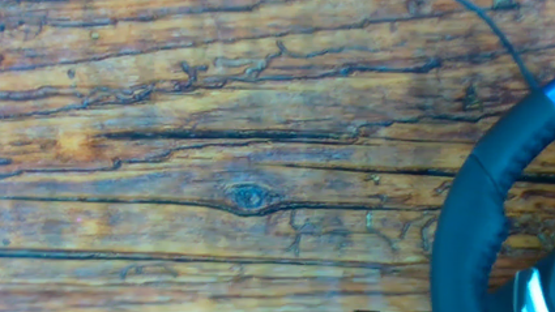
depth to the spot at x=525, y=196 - 42.9 cm
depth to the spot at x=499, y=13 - 42.1 cm
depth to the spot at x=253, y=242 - 44.9 cm
